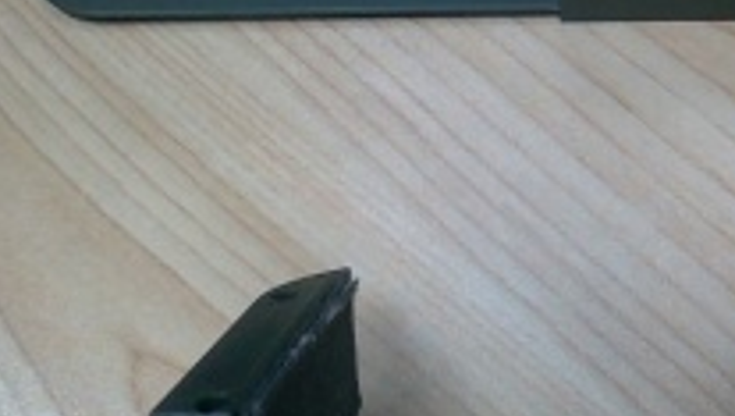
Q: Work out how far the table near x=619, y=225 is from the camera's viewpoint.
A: 0.118 metres.
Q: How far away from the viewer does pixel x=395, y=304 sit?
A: 0.117 metres.
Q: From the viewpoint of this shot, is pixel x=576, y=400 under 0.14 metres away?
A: Yep.
